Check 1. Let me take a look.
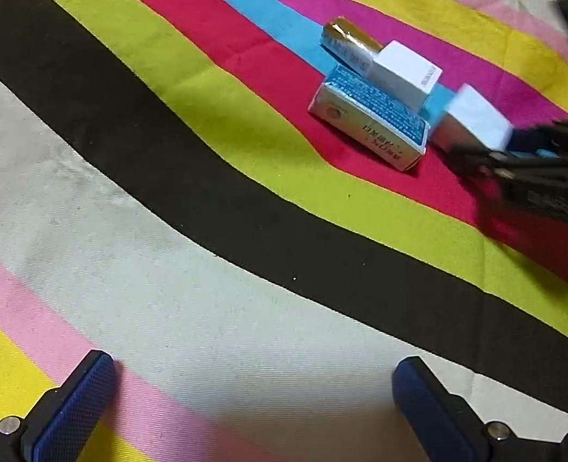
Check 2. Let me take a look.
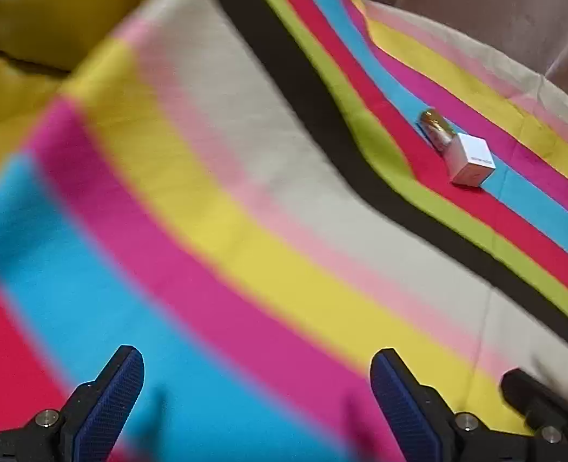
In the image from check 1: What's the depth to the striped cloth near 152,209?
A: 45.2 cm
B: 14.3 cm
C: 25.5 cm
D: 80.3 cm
B
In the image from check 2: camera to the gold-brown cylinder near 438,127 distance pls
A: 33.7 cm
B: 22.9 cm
A
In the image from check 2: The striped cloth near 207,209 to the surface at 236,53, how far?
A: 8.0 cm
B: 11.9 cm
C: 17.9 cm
B
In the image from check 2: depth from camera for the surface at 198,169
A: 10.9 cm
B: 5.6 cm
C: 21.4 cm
C
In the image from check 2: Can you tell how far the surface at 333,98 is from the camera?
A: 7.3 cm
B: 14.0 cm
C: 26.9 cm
C
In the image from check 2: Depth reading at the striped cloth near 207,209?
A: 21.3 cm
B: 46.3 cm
A
